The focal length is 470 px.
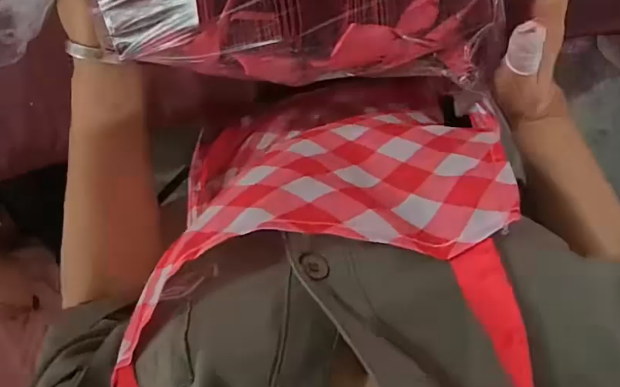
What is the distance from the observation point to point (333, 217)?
0.181 m

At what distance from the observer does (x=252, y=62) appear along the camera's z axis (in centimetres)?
27.4

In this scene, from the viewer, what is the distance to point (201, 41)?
25.5cm

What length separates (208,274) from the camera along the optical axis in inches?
7.71

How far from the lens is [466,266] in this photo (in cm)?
17.5

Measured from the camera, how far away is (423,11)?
24.9 centimetres

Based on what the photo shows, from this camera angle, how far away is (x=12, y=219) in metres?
0.788

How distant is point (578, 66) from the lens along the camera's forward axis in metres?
1.206

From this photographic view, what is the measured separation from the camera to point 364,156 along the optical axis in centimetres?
24.1
